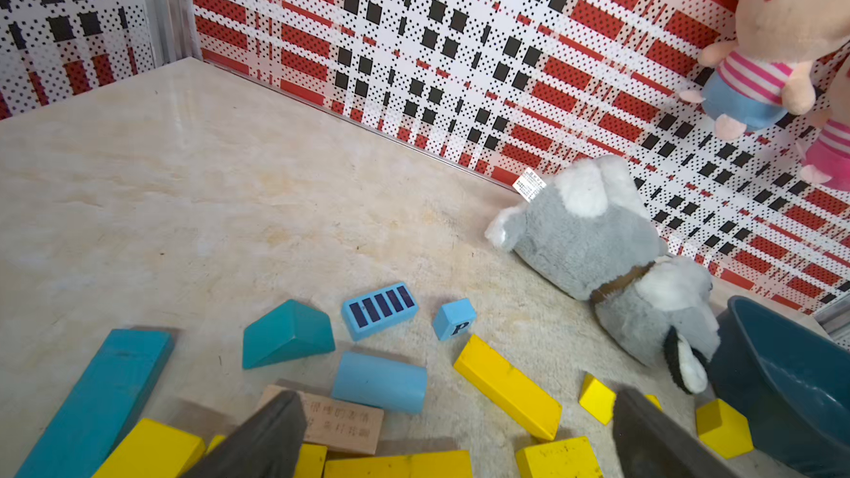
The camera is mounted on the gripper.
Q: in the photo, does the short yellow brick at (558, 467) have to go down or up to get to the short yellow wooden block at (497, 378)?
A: up
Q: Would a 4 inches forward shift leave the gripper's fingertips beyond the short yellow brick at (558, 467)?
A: yes
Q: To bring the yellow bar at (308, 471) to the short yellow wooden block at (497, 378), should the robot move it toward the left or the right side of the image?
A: right
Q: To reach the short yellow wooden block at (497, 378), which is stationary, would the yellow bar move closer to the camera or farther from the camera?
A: farther
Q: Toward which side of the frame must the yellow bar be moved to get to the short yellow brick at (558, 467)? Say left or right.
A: right
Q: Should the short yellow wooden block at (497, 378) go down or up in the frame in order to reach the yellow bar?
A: down
